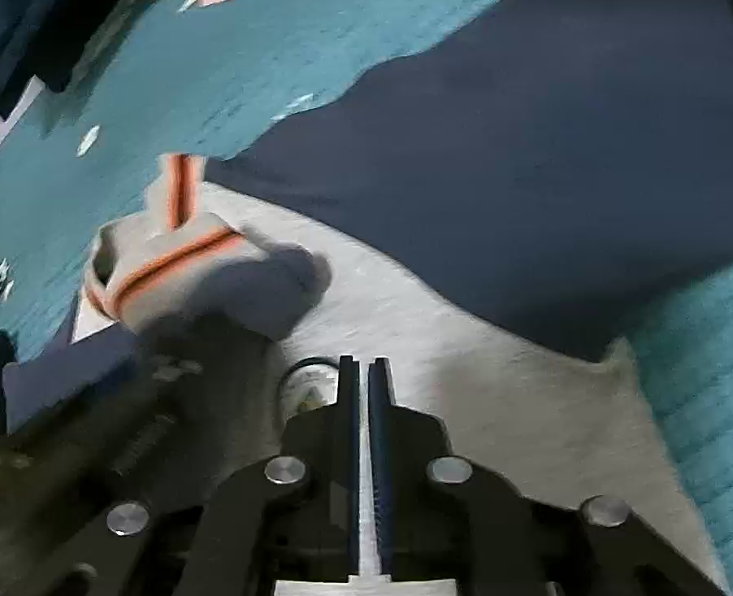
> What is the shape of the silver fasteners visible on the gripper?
The silver fasteners are round.
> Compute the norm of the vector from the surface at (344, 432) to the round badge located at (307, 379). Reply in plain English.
12.1 cm or so.
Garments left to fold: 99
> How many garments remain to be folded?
There are 99 garments left to fold.
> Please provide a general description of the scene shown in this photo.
A black gripper is positioned over pale grey and navy fabric that lies on a teal textured covering. A bunched piece of pale fabric with orange and dark stripes rests on the left side. Another dark mechanical part, which appears blurred, extends in from the lower left.
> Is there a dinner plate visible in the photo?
No, there is not.
